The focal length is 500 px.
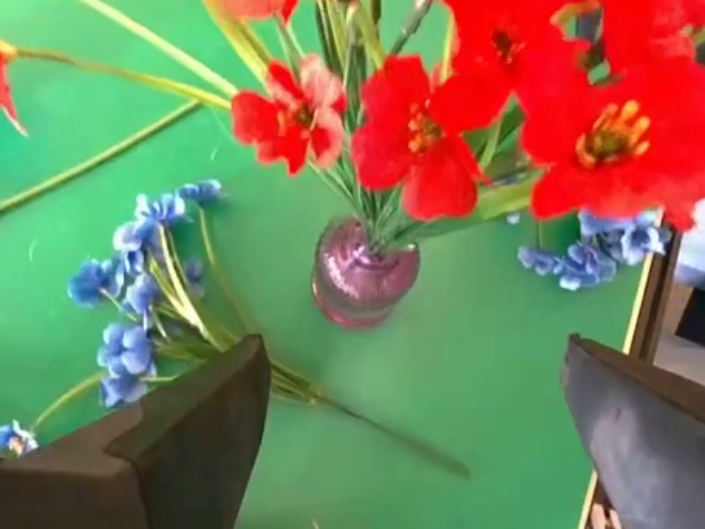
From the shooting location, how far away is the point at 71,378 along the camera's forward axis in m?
0.339

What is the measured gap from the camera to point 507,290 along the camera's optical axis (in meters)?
0.379

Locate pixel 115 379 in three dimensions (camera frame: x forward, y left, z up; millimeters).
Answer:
(318, 148, -72)

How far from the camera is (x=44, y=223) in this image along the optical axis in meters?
0.363

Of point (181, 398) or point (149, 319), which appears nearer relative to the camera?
point (181, 398)

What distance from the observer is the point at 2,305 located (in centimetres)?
34.7

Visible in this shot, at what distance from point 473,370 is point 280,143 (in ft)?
0.912

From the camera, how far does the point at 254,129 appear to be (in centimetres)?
13.1

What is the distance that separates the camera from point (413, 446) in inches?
13.69

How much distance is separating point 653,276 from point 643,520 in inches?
14.49

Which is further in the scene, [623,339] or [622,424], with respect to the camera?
[623,339]

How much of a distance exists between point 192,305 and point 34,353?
116 mm

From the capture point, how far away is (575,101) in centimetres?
8.7

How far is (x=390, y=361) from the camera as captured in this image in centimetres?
36.0

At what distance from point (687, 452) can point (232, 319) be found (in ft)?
1.050

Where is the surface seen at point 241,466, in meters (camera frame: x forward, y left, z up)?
(0.090, 0.020, -0.036)

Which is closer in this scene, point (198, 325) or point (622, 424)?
point (622, 424)

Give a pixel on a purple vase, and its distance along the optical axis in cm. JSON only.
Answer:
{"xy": [364, 274], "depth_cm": 26.8}
